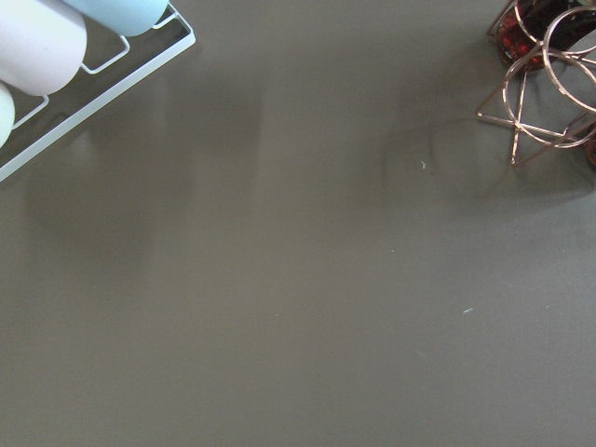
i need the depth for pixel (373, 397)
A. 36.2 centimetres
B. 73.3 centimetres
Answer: A
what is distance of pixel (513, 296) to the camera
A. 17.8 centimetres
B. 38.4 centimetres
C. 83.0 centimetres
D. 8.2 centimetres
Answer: B
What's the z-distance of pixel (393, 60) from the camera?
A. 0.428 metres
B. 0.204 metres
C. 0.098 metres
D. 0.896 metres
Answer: A
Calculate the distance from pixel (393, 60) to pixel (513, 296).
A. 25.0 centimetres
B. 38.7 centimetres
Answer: A
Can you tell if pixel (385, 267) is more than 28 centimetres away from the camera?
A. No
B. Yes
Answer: B
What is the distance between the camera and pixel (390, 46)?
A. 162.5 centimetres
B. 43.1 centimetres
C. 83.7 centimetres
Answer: B
